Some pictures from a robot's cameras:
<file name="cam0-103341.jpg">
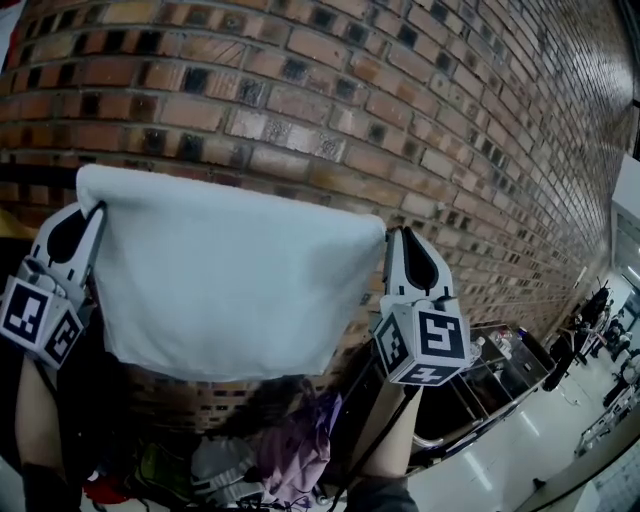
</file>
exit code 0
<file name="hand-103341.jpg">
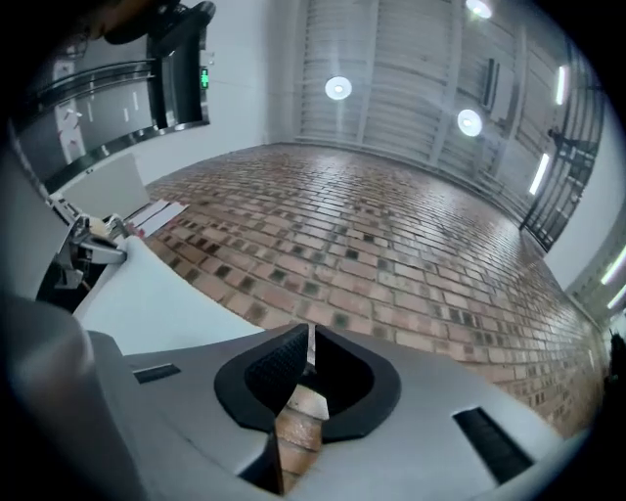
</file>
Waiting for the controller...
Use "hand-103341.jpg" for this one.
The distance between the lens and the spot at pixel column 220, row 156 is 1.91 m.
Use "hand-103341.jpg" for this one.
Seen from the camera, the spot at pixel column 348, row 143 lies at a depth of 3.12 m.
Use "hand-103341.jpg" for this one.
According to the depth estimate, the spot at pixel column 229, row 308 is 0.33 m from the camera.
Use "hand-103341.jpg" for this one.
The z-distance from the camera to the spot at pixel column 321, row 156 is 1.91 m.
